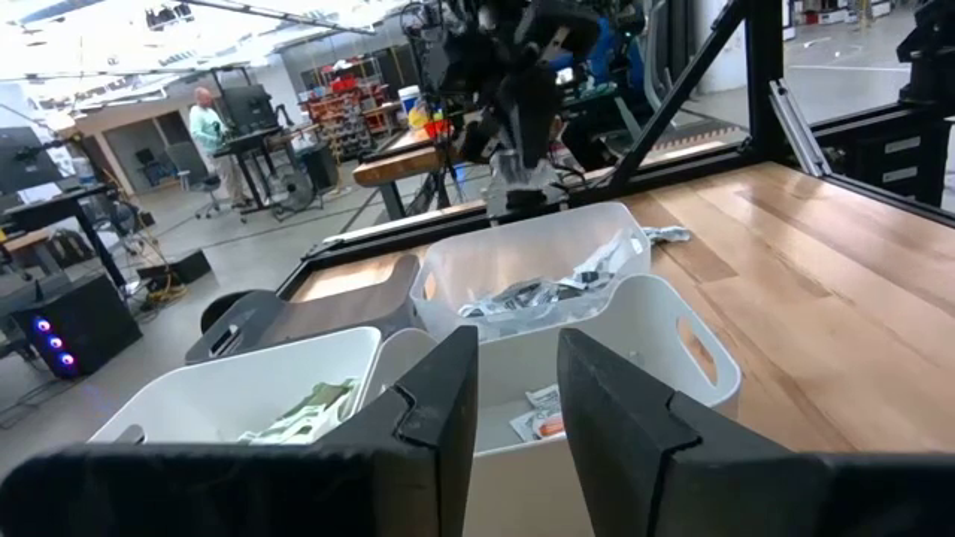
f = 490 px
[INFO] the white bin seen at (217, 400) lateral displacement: 229 mm to the left.
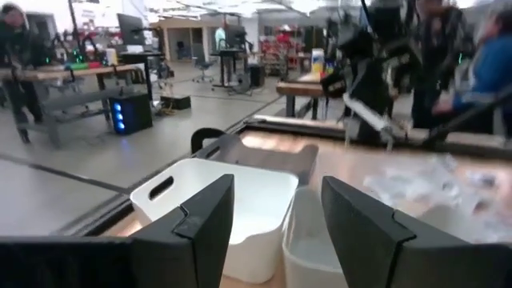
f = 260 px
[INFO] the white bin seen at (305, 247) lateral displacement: 54 mm to the right.
